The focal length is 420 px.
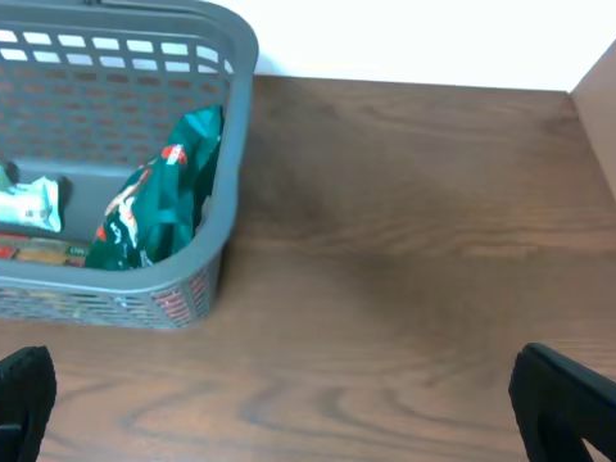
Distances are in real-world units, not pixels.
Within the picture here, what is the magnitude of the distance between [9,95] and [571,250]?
78.1 centimetres

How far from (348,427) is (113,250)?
0.325 m

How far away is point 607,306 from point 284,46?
62.4cm

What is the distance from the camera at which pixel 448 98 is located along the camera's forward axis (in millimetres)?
758

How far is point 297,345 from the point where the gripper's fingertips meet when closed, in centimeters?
43.6

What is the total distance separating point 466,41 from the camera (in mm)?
698

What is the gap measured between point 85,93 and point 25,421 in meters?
0.487

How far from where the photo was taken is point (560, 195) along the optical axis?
0.673 meters

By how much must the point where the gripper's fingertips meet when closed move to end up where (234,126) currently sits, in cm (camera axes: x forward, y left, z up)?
(23.3, 5.4, 11.7)

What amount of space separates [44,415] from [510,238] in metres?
0.648

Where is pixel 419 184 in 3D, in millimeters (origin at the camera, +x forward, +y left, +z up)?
(660, -172, 73)

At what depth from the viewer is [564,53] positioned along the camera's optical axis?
717 millimetres

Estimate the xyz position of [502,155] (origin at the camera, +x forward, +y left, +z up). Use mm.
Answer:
(703, -321, 124)

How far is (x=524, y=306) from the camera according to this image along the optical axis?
0.576 m

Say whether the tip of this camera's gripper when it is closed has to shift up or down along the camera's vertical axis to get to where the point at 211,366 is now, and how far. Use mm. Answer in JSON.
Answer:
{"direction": "down", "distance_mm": 128}

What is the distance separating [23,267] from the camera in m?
0.274

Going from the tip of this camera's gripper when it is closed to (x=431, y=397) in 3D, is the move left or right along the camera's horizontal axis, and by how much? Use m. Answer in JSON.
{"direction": "right", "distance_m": 0.152}

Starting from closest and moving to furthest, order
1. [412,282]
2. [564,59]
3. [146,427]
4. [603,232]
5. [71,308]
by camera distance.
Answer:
[71,308] < [146,427] < [412,282] < [603,232] < [564,59]

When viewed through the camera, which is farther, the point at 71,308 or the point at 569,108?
the point at 569,108

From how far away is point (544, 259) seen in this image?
61.4 cm

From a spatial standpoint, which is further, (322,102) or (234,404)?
(322,102)

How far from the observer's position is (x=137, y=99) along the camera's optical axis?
478 mm

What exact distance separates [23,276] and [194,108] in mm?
283

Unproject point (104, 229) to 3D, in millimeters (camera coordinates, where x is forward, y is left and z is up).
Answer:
(420, 211, 2)

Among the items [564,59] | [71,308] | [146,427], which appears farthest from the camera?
[564,59]

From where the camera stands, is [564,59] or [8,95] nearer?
[8,95]

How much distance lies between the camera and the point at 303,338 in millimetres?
522
